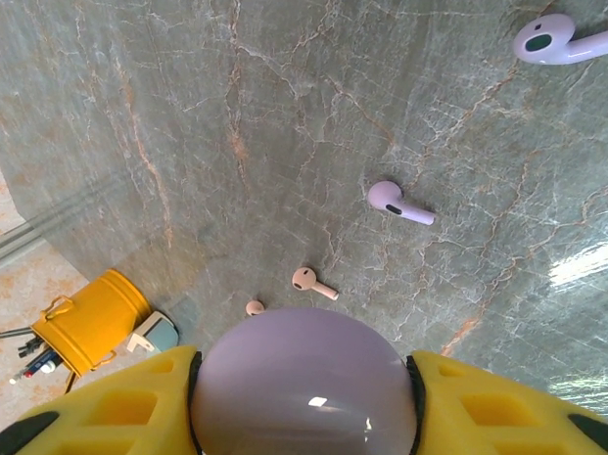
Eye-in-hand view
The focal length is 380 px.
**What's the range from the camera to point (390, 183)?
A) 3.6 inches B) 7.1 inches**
B)

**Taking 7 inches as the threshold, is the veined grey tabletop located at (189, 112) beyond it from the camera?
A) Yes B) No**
A)

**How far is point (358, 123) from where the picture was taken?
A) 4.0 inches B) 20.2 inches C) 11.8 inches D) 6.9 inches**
D)

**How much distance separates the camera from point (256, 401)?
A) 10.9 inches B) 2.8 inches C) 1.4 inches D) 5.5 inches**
B)

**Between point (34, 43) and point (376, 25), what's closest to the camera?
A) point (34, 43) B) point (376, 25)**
B)

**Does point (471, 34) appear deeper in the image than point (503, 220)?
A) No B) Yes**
A)

